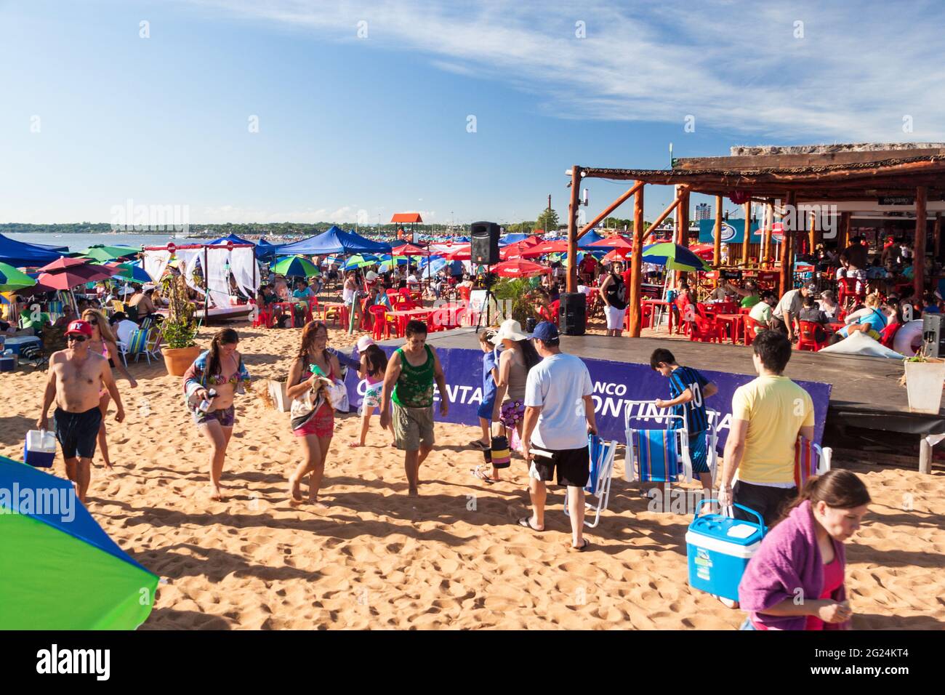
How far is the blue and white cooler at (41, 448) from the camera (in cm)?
505.1
